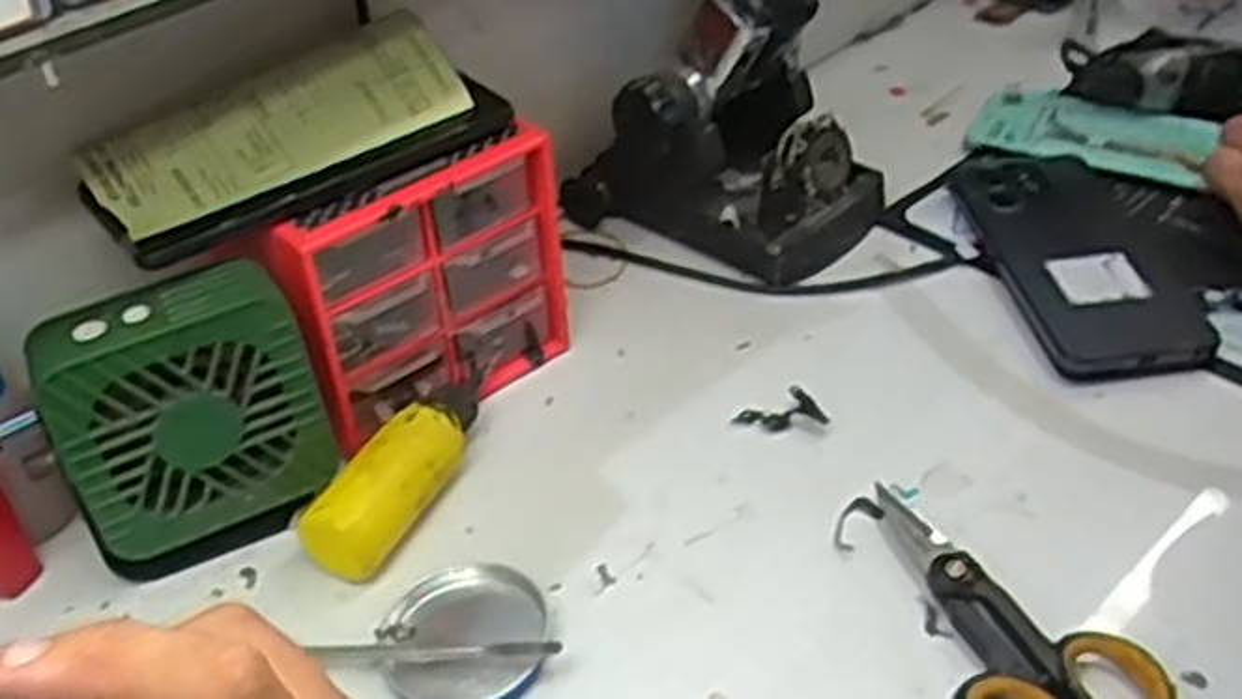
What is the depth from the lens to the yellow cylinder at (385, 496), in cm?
52.8
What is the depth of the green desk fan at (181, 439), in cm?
49.9
